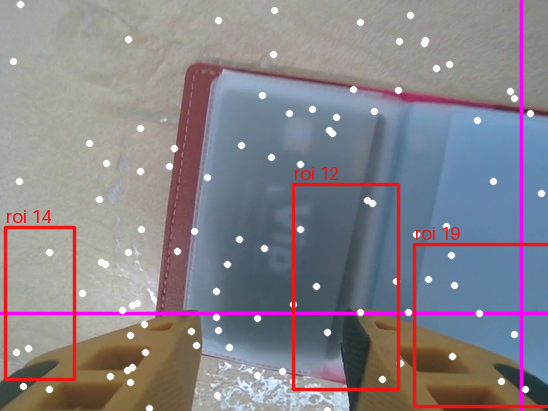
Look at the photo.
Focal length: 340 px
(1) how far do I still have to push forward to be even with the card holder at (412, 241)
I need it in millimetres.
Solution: about 29 millimetres
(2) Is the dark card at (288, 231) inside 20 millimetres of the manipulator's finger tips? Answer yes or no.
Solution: no
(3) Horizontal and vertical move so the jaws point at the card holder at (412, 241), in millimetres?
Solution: 47 millimetres right, then 9 millimetres up
